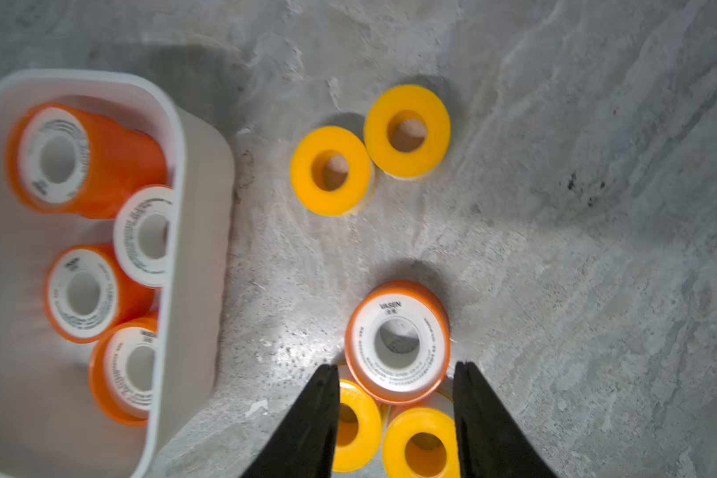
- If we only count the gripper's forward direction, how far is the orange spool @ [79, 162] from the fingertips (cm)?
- About 12.9 cm
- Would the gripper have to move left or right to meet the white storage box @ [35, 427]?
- Left
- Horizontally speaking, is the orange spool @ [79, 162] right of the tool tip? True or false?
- False
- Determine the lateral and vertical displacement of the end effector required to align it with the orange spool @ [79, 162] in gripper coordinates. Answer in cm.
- Left by 21.2 cm, then up by 2.5 cm
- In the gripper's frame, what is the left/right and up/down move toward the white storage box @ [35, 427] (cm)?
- Left by 26.4 cm, then down by 14.5 cm
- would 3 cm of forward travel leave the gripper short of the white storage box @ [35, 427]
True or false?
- True
